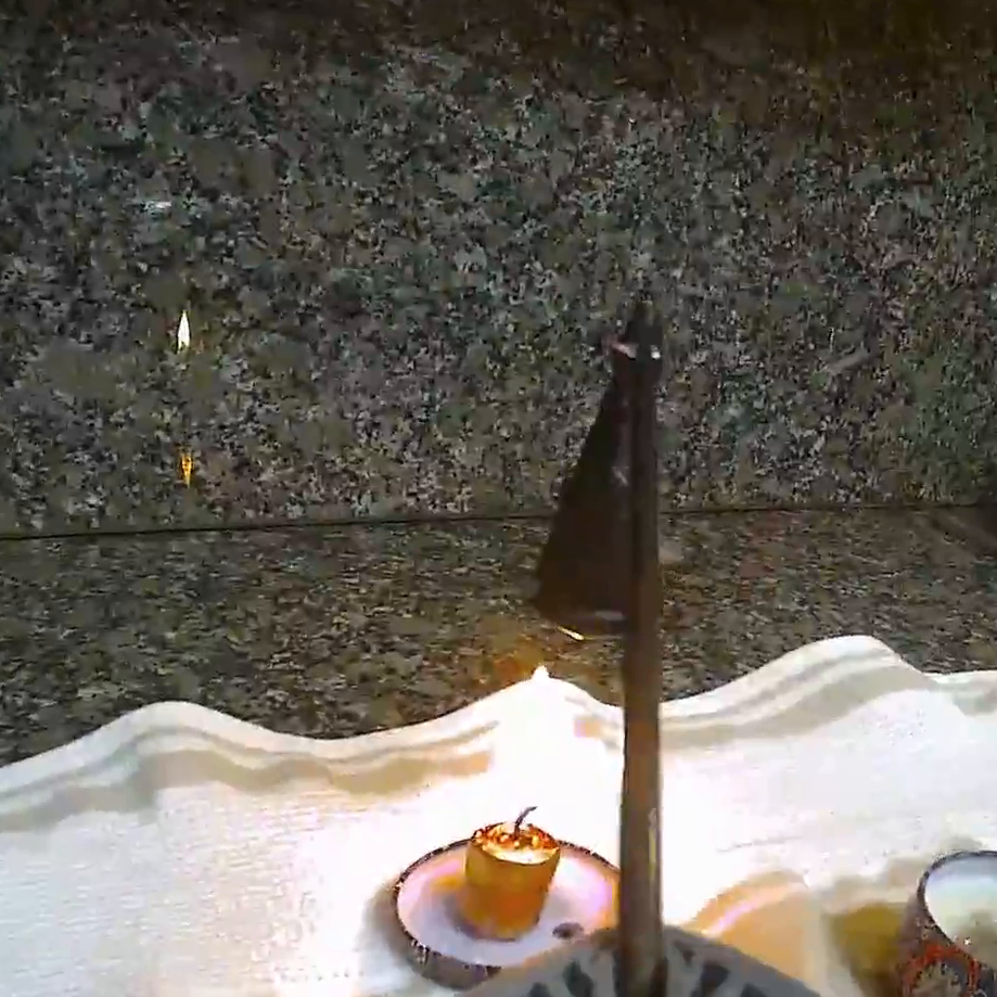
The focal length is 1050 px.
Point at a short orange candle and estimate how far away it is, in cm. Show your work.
Pixel: (516, 856)
Edge pixels: (487, 935), (527, 809)
Size in the image = √((527 − 487)² + (935 − 809)²) = 132 px
Physical size ≈ 3.3 cm
Depth = focal length × physical size ÷ size in the image = 1050 × 3.3 ÷ 132 = 26.2 cm
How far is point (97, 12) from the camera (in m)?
0.435
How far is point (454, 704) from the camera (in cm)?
39.8
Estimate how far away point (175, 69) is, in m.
0.461
